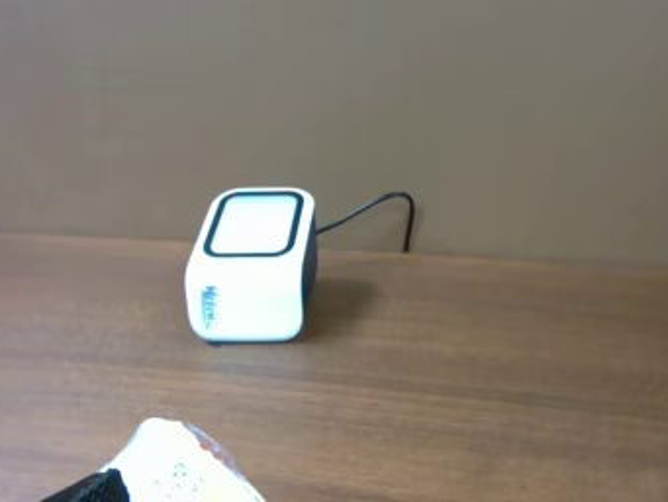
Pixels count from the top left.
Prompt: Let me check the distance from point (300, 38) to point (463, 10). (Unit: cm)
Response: Just about 14.9 cm.

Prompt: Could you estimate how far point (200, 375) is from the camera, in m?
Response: The depth is 0.472 m.

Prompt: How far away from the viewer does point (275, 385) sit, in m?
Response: I'd estimate 0.452 m.

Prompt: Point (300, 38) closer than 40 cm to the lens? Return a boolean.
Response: false

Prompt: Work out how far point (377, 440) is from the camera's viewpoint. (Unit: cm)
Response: Its depth is about 38.6 cm.

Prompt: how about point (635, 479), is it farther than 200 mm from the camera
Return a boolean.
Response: true

